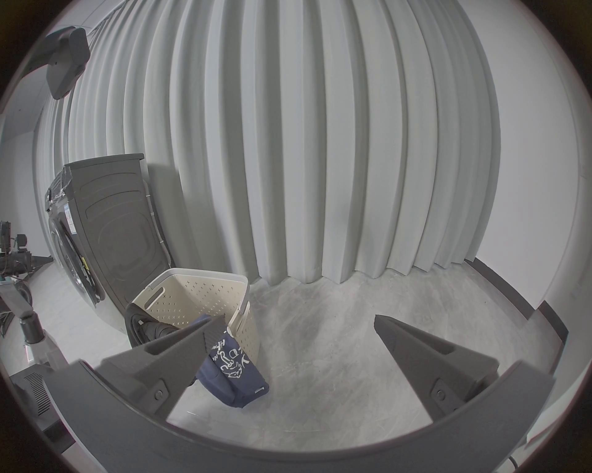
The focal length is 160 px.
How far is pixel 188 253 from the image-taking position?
0.885m

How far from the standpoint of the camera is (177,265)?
2.784 feet

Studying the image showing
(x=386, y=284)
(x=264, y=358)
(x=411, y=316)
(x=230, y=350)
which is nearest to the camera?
(x=230, y=350)

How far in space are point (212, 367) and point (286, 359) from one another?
373mm

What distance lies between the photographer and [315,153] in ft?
2.198

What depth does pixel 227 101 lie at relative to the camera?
54.9cm

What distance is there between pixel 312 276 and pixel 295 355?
454 millimetres

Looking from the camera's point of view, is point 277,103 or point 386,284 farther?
point 386,284

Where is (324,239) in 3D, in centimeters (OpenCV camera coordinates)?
(15.5, 1.6, 88.5)

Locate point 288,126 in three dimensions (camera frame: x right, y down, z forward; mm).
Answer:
(-37, -497, 642)

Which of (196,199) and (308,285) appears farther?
(308,285)

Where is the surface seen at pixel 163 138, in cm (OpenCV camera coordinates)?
(-70.5, -52.1, 61.1)

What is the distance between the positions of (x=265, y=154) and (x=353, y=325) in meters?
0.877

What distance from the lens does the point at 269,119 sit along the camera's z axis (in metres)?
0.607

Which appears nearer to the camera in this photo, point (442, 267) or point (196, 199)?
point (196, 199)

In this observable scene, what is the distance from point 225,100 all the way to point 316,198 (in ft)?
2.053

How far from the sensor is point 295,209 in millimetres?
784

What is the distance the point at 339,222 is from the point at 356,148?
0.365 meters

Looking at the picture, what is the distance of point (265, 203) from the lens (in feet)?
2.406

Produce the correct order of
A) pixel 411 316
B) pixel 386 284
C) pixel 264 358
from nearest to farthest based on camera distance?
pixel 264 358 → pixel 411 316 → pixel 386 284

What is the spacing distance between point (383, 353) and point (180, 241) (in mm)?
1188

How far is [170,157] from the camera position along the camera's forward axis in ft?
2.204

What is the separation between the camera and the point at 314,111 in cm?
58.9
